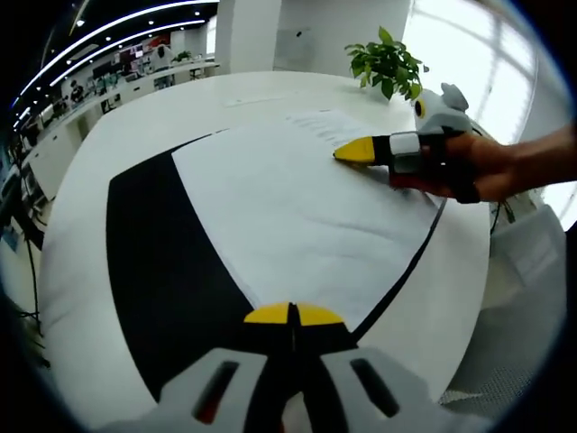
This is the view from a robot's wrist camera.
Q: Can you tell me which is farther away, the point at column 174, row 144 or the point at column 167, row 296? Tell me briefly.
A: The point at column 174, row 144 is more distant.
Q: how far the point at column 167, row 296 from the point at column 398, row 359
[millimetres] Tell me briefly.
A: I get 185 millimeters.
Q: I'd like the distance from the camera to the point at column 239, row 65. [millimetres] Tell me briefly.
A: Around 1987 millimeters.
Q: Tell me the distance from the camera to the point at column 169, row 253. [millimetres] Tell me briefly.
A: I'd estimate 135 millimeters.
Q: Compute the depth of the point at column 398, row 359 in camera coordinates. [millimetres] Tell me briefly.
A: About 98 millimeters from the camera.
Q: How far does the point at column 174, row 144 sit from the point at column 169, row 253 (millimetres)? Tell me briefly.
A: About 198 millimeters, straight-line.
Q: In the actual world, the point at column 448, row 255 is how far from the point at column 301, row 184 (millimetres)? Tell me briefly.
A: About 199 millimeters.
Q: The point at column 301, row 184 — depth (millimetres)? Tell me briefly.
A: I'd estimate 199 millimeters.
